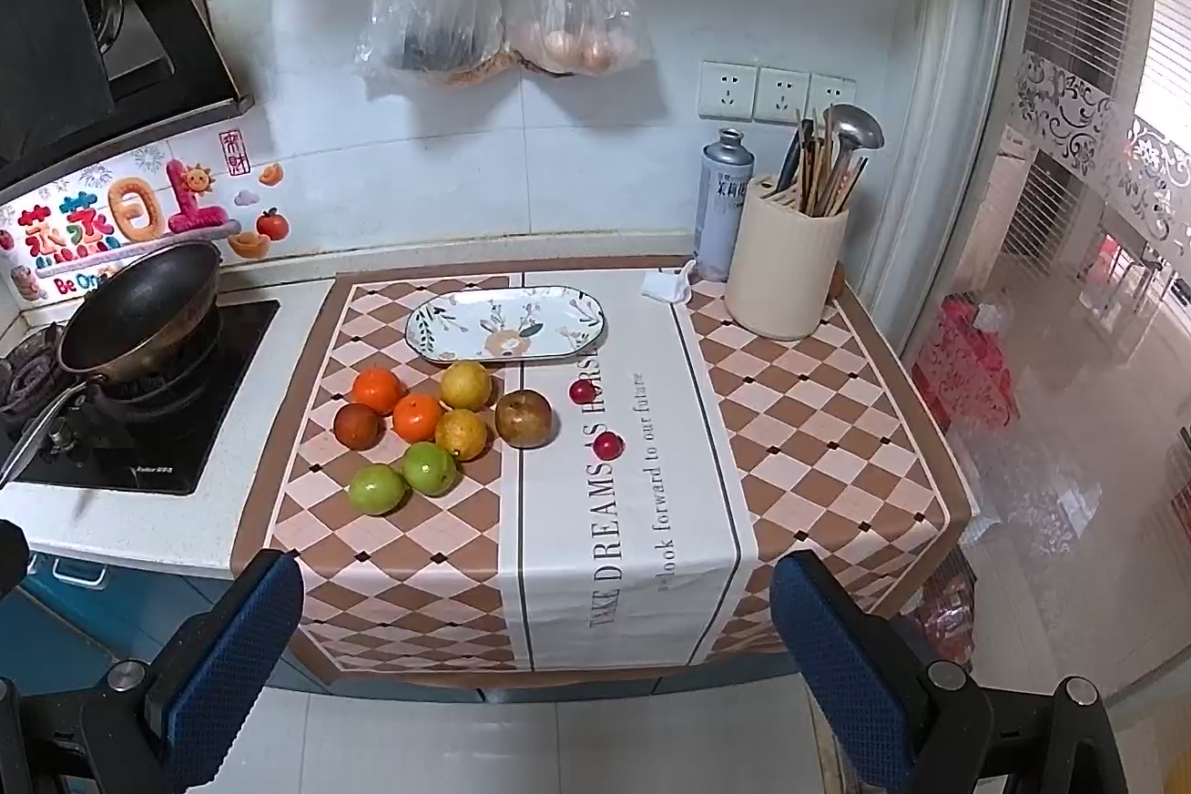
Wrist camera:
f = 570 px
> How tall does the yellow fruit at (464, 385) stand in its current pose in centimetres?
5.8
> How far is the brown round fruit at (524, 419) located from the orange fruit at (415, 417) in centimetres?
12.7
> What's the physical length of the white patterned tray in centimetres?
27.9
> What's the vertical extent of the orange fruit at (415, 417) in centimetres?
4.5
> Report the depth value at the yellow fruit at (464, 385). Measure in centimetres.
65.8
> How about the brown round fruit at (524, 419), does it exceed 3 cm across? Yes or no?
yes
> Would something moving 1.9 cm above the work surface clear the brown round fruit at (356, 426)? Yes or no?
no
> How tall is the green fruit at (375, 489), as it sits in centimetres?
4.0
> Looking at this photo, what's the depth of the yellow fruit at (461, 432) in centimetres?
61.5
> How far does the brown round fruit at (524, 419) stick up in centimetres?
5.4
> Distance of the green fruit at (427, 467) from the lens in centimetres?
58.8
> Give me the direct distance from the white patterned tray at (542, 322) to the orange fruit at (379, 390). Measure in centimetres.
25.7
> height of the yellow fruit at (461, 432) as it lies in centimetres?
4.9
